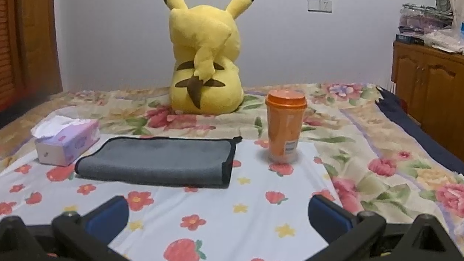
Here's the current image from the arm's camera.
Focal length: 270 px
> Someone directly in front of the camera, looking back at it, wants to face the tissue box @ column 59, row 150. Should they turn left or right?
right
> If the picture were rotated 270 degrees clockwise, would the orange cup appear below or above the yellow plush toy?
above
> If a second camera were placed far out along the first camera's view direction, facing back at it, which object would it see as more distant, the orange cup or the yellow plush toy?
the orange cup
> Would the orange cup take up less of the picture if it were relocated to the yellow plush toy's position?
yes
